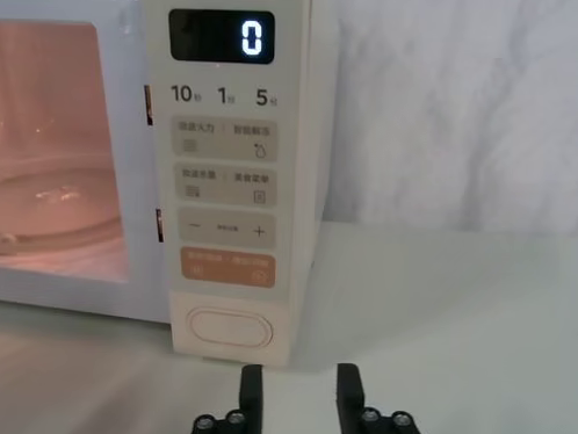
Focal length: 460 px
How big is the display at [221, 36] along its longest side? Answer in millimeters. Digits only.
52
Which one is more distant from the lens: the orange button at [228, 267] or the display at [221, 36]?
orange button
